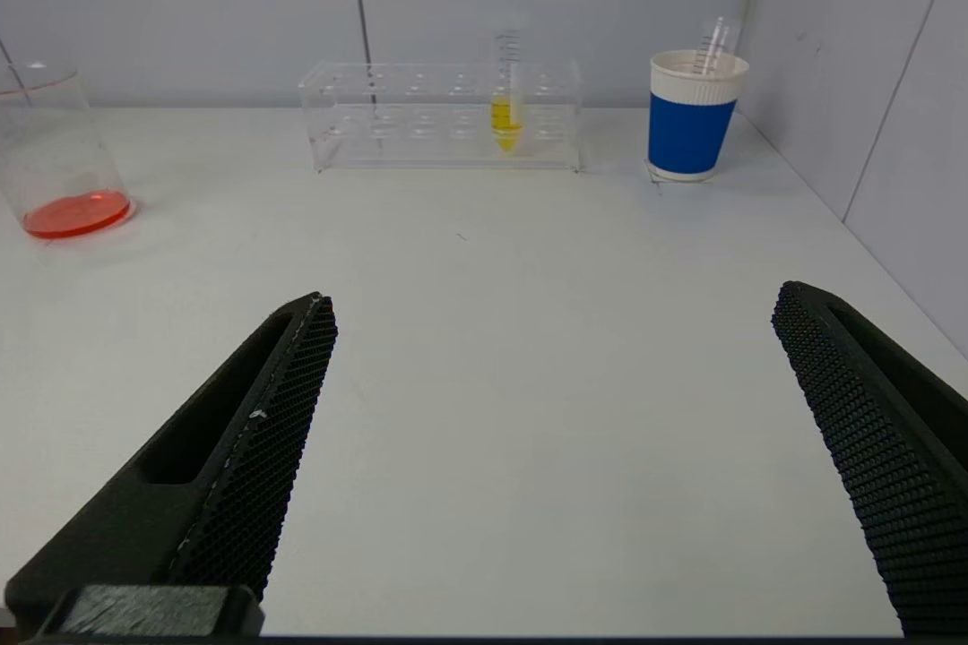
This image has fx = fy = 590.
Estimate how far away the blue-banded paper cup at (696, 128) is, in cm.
48.8
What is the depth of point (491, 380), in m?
0.311
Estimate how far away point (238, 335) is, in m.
0.341
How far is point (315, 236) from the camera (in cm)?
43.1
